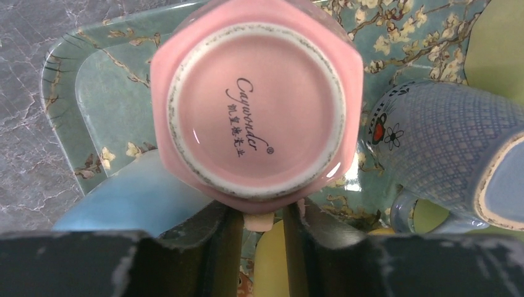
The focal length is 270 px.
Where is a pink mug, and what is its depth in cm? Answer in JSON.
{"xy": [257, 68], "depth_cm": 6.7}
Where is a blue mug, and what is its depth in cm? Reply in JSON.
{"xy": [444, 138], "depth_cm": 11.8}
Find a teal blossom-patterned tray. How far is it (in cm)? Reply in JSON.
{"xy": [408, 34], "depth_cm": 16.7}
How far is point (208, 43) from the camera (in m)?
0.065
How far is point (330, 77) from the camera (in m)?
0.067
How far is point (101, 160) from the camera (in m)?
0.192
